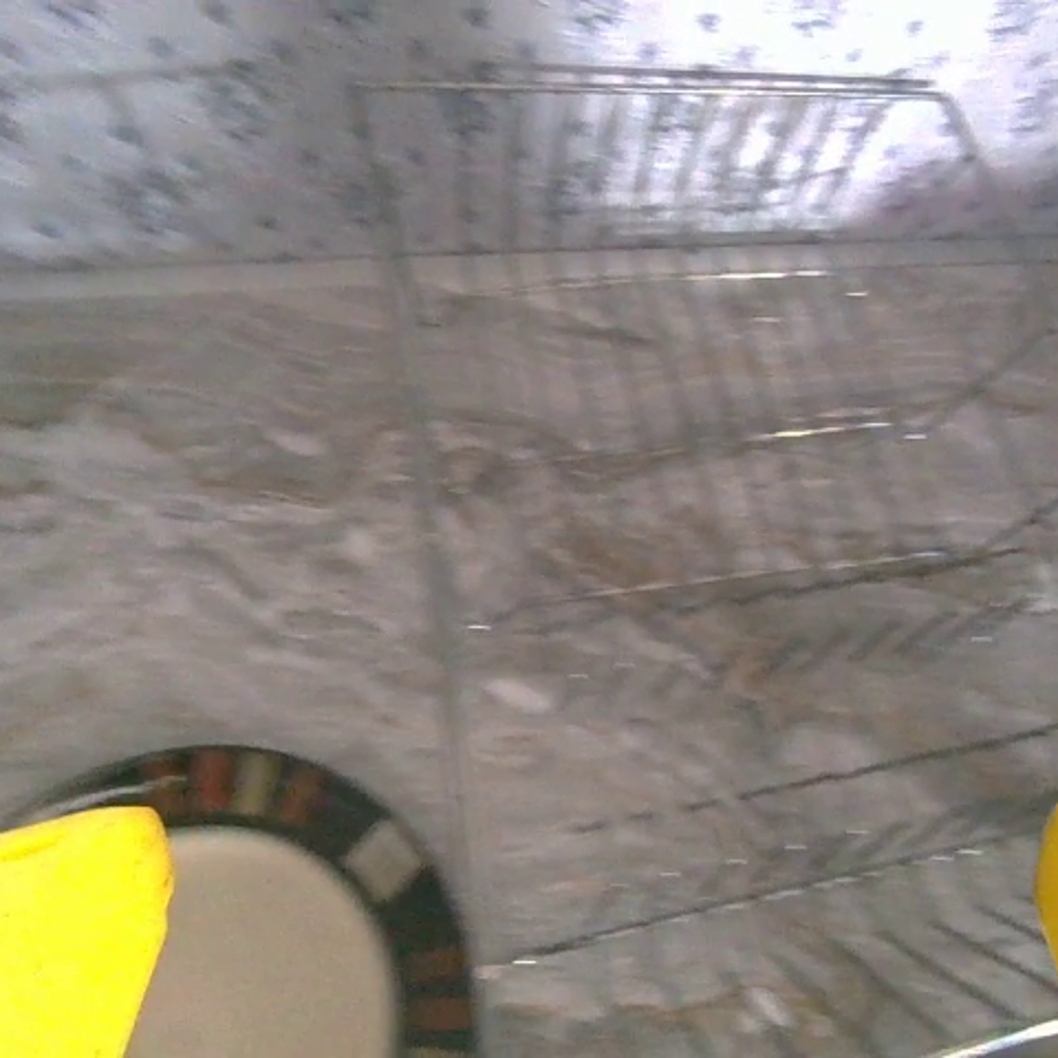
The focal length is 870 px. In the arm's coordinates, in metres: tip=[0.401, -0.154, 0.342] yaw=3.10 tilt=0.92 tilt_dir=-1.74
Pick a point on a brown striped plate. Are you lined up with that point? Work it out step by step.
Brown striped plate: pixel (311, 942)
Spot straight below the gripper: (480, 936)
Offset right in the picture ≈ -0.071 m
Offset up in the picture ≈ -0.003 m
Picture right, in the arm's axes = (cos(yaw), sin(yaw)) = (cos(3.10), sin(3.10)) = (-0.999, 0.042)
Picture up, in the arm's axes = (-sin(yaw), cos(yaw)) = (-0.042, -0.999)
Move = offset right × picture right + offset up × picture up = -0.071 × (-0.999, 0.042) + (-0.003) × (-0.042, -0.999) = (0.071, 0.000) m
Goal = tip + move = (0.401, -0.154) + (0.071, 0.000) = (0.472, -0.154) m
Distance to move = √(0.071² + 0.000²) = 0.071 m
Lined up (within 0.02 m)? 0.071 ≥ 0.02, so no
